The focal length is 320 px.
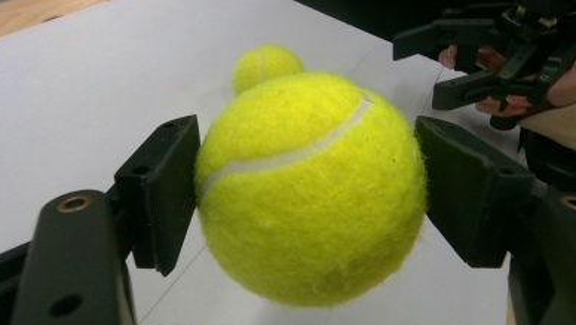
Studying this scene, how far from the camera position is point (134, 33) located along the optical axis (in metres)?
0.36

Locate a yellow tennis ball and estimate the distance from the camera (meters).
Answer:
(312, 186), 0.074 meters

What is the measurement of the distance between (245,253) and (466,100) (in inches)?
8.91

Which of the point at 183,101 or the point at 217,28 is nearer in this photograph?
the point at 183,101

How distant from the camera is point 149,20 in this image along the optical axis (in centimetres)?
38.3

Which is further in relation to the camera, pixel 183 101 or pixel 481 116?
pixel 481 116

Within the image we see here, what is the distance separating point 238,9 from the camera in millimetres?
444

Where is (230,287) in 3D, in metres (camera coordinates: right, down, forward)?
(-0.036, 0.079, 0.202)

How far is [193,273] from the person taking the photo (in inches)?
7.98

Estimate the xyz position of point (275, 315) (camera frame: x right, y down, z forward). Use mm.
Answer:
(-8, 94, 196)

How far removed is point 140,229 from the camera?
76mm

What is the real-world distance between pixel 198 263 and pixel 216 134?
0.472 feet

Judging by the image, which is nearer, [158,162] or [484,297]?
[158,162]

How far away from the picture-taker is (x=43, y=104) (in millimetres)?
268

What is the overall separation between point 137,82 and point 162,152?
0.866 feet

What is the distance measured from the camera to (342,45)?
1.421 ft

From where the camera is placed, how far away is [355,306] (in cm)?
20.9

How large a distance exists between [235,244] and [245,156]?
0.074ft
